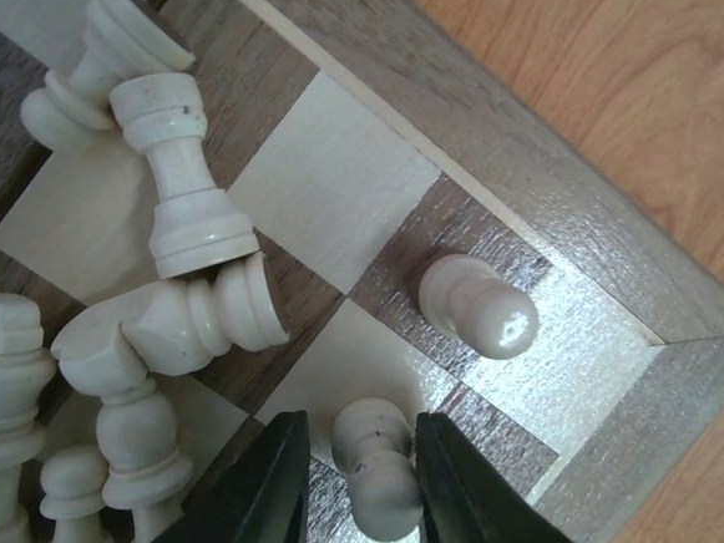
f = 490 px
[request] If I'm looking through this camera, how far away is the spot at <30, 252> in metres?
[reply] 0.087 meters
[request] the depth at the spot at <287, 506> in metres?
[reply] 0.074 meters
[request] Find the distance between the spot at <384, 183> and the camera. In metres, please.
[reply] 0.093 meters
[request] Which object has the greater depth, the spot at <18, 247> or the spot at <623, 51>?
[reply] the spot at <623, 51>
[request] Between the spot at <515, 79> and the spot at <334, 429>, which is further from where the shot was taken?
[reply] the spot at <515, 79>
